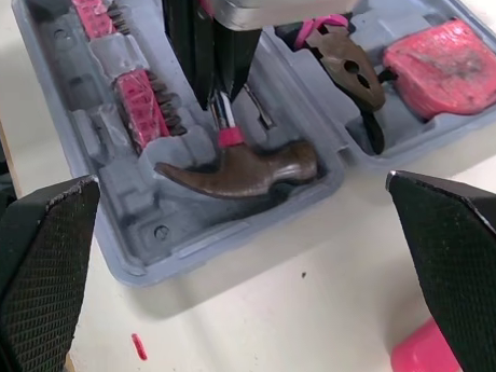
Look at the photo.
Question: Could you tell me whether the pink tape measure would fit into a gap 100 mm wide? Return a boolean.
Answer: True

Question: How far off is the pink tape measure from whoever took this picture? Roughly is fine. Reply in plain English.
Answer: The pink tape measure appears at a camera distance of 229 mm.

